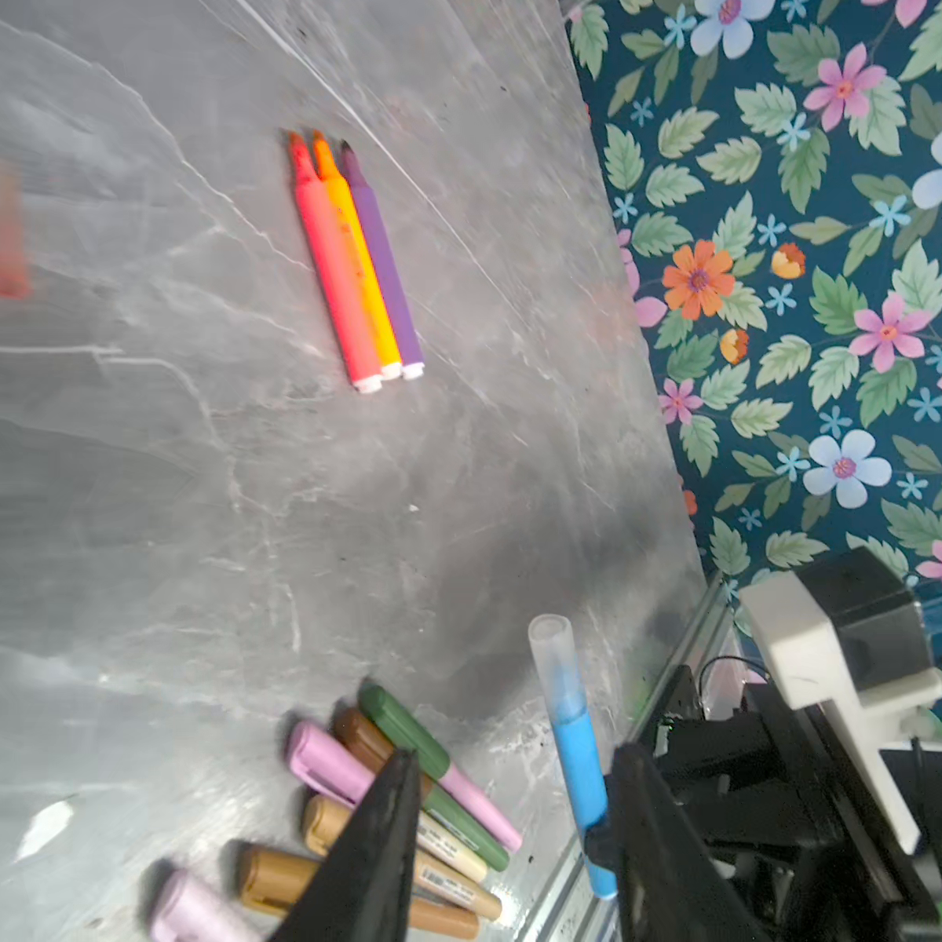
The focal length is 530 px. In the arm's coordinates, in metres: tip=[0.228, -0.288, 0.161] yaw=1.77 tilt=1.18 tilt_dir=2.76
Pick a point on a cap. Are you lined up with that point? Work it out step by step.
Cap: at (191, 914)
Spot straight below the gripper: (515, 781)
Gap right in the image ≈ 0.018 m, ignoring height (the point only appears left of the landing spot because of the viewpoint)
Gap up in the image ≈ -0.042 m
Image right, in the arm's axes = (cos(yaw), sin(yaw)) = (cos(1.77), sin(1.77)) = (-0.198, 0.980)
Image up, in the arm's axes = (-sin(yaw), cos(yaw)) = (-0.980, -0.198)
Move = gap right * image right + gap up * image up = 0.018 * (-0.198, 0.980) + (-0.042) * (-0.980, -0.198) = (0.038, 0.026) m
New position = tip + move = (0.228, -0.288) + (0.038, 0.026) = (0.266, -0.262) m
Distance to move = sqrt(0.038^2 + 0.026^2) = 0.046 m
Lined up (within 0.02 m)? 0.046 >= 0.02, so no
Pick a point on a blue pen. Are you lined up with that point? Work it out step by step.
Blue pen: at (553, 642)
Spot straight below the gripper: (515, 781)
Gap right in the image ≈ 0.072 m
Gap up in the image ≈ 0.032 m
Image right, in the arm's axes = (cos(yaw), sin(yaw)) = (cos(1.77), sin(1.77)) = (-0.198, 0.980)
Image up, in the arm's axes = (-sin(yaw), cos(yaw)) = (-0.980, -0.198)
Move = gap right * image right + gap up * image up = 0.072 * (-0.198, 0.980) + 0.032 * (-0.980, -0.198) = (-0.046, 0.064) m
New position = tip + move = (0.228, -0.288) + (-0.046, 0.064) = (0.182, -0.224) m
Distance to move = sqrt((-0.046)^2 + 0.064^2) = 0.079 m
Lined up (within 0.02 m)? 0.079 >= 0.02, so no
